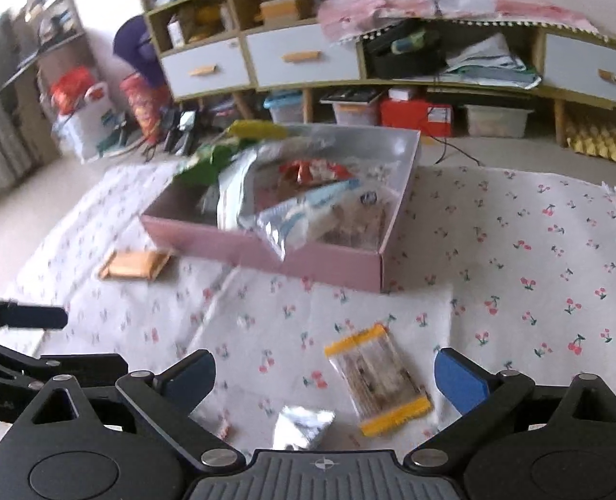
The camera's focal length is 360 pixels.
Of the point at 274,347 and the point at 186,241, the more remote from the camera is the point at 186,241.
The depth of the point at 350,348 is 24.5 cm.
The straight-line distance between the point at 350,348 and the point at 274,347 is 5.8 cm.
The actual distance between the point at 417,139 and the point at 368,317 is close to 20.4 cm.
Between the point at 417,139 and the point at 368,317, the lens is nearest to the point at 368,317.
Taking depth into account, the point at 186,241 and the point at 374,78 are 90.8 cm apart.
The camera is separated from the point at 566,144 by 91.0 cm.
